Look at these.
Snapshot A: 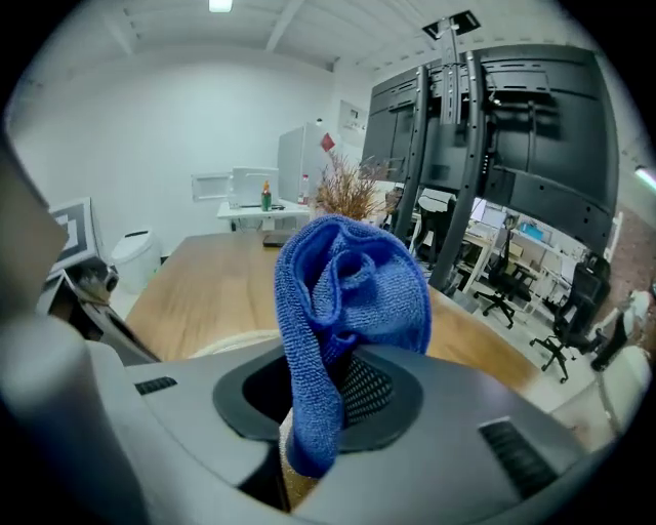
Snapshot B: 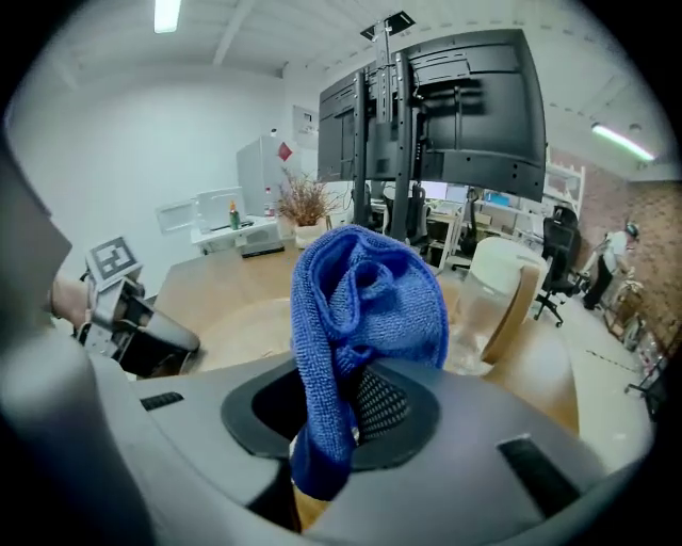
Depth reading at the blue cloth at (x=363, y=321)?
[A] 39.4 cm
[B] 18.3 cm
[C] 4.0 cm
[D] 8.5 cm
D

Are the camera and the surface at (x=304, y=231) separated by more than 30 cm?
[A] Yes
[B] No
A

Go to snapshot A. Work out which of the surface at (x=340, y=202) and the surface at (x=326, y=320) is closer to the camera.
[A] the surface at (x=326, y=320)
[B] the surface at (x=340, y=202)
A

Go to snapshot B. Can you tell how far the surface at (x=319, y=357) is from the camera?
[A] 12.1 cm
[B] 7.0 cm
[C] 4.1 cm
B

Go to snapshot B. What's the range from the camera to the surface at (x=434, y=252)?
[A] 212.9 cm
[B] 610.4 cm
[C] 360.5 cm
A

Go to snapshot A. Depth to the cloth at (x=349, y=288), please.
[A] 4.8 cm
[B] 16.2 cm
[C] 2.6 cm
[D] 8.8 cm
D

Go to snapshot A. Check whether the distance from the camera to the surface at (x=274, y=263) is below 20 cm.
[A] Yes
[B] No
B

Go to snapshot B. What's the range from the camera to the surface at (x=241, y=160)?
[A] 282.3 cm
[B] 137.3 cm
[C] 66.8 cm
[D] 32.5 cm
B

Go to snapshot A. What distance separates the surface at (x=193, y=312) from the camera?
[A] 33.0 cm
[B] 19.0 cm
B

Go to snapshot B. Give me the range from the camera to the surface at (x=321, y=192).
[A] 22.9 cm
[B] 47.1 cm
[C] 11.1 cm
B

